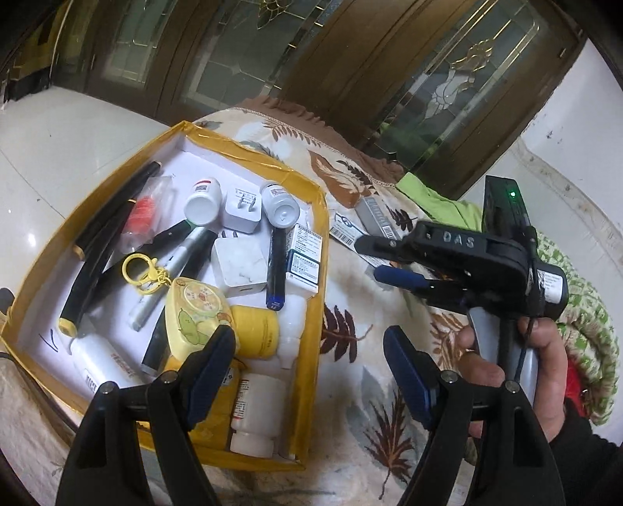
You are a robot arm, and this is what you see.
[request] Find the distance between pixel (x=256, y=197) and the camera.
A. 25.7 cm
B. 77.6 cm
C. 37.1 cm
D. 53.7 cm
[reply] A
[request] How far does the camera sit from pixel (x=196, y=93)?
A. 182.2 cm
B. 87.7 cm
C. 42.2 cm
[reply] B
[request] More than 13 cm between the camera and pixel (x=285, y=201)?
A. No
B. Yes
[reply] B
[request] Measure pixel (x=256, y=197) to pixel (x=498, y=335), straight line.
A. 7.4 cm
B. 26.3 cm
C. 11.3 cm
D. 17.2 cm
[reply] B
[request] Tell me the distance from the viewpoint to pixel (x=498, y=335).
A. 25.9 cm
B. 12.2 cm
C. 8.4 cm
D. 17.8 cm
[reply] B
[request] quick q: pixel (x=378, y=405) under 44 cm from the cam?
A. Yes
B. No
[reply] A
